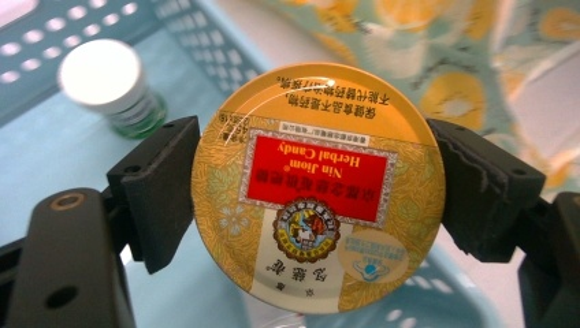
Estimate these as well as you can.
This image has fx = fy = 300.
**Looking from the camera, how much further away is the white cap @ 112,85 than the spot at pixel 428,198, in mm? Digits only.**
85

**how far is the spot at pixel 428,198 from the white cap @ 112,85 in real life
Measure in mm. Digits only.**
162

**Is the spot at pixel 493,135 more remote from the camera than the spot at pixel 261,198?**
Yes.

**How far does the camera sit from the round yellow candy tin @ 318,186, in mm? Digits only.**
74

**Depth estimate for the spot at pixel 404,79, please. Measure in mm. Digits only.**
189

